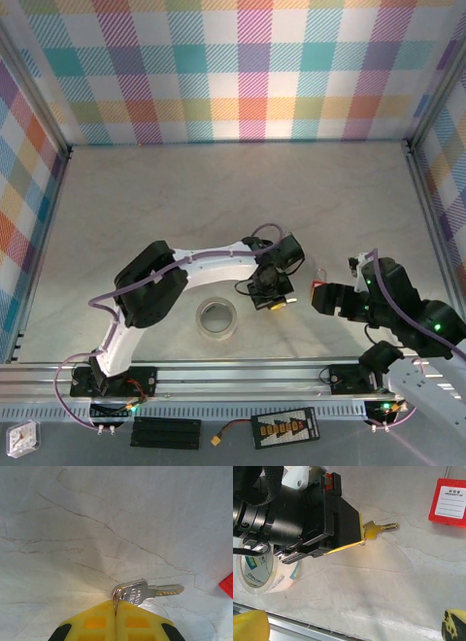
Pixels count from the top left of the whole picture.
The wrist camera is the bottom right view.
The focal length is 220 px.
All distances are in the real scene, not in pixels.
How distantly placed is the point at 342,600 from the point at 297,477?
0.174 metres

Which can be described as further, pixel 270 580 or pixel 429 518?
pixel 270 580

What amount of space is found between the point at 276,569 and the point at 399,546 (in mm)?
170

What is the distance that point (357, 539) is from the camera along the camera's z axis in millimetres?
236

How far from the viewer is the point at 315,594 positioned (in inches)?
12.91

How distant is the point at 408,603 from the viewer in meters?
0.255

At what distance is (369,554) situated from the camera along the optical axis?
0.282m

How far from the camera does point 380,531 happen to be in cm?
27.3

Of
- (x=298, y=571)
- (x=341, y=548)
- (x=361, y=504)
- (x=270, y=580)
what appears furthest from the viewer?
(x=298, y=571)

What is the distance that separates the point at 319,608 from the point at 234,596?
8.59 inches

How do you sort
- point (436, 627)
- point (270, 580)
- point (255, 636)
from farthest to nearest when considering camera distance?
point (270, 580) → point (436, 627) → point (255, 636)

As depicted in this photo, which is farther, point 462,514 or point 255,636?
point 462,514

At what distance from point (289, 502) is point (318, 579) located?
16.4 cm

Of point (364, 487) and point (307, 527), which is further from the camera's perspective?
point (364, 487)

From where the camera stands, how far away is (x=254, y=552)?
204 millimetres

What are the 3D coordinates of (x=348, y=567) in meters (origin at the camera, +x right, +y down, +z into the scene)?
(-0.001, 0.018, 0.298)

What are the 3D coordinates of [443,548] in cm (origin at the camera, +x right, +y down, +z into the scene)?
(10.3, -0.5, 23.5)

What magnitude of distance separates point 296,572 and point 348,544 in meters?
0.151

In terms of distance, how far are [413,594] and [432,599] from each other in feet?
0.068

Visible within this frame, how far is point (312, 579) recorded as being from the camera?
33.2 centimetres

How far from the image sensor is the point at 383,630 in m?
0.271

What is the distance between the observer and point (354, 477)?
0.966ft

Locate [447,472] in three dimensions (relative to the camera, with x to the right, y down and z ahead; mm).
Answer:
(108, -89, 231)
